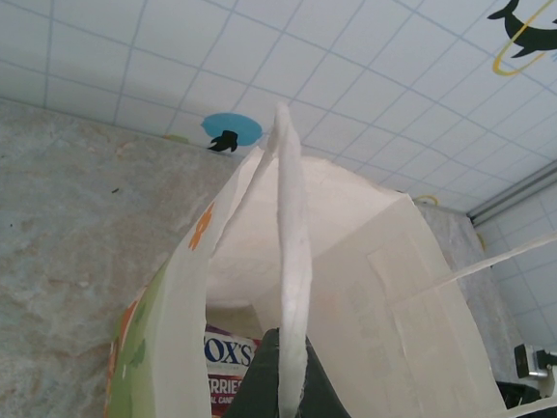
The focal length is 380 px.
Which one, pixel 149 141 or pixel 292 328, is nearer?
pixel 292 328

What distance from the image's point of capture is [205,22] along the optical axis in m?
0.41

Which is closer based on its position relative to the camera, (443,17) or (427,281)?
(427,281)

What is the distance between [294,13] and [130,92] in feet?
0.72

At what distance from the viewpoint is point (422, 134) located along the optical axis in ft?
2.04

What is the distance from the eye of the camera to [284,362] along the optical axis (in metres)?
0.07

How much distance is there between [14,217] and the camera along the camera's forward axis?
1.197 feet

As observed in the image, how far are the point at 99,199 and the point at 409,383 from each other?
0.36m

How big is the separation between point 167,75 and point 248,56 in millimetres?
100

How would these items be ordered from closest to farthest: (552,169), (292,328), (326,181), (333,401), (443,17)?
(333,401)
(292,328)
(326,181)
(443,17)
(552,169)

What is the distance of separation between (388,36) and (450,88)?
0.15m

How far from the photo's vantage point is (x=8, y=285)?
13.09 inches

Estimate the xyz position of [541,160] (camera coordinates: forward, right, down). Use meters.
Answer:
(0.738, 0.517, -0.095)

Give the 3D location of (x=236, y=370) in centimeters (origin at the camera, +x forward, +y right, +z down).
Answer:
(31.7, -3.6, 13.7)

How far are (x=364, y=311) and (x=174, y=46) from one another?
34.9 cm

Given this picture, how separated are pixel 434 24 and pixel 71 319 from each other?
0.51 meters

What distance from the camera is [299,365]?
0.07 metres

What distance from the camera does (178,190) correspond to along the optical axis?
480 mm

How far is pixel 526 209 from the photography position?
79.8 cm

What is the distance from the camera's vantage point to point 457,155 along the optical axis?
0.69 meters

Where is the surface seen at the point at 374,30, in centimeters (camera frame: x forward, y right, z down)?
(44.6, 11.2, -20.9)

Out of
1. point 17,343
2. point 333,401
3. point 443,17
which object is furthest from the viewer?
point 443,17

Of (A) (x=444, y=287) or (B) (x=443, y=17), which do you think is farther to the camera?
(B) (x=443, y=17)
